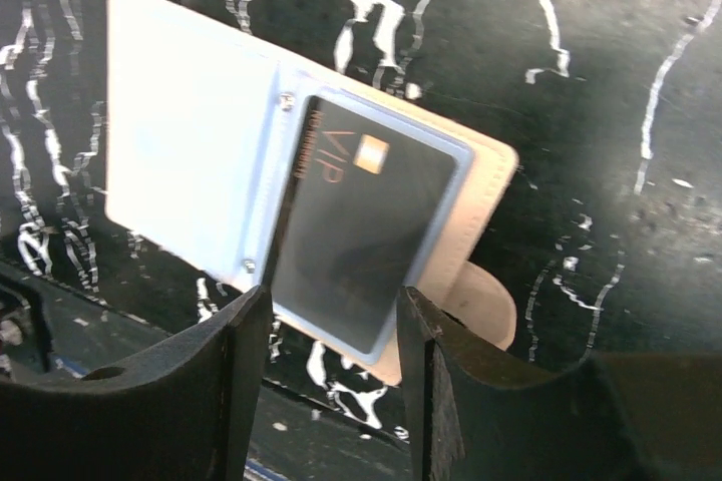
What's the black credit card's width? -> 5.4 centimeters wide.
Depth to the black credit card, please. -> The depth is 14.7 centimeters.
